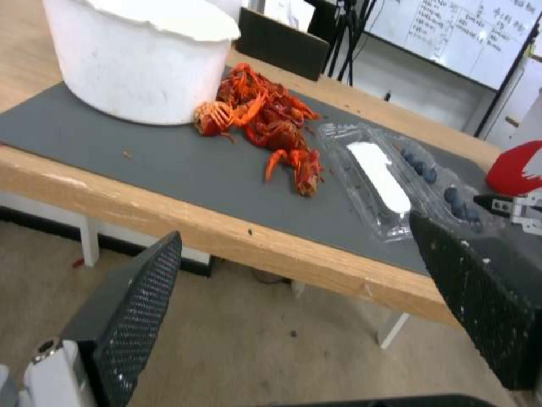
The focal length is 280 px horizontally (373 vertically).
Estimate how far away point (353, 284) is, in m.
0.258
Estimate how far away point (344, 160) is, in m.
0.388
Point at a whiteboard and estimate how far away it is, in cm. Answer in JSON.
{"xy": [473, 37], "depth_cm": 247.2}
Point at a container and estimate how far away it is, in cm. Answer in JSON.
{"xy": [144, 61], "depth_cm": 27.4}
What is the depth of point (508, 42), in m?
2.490
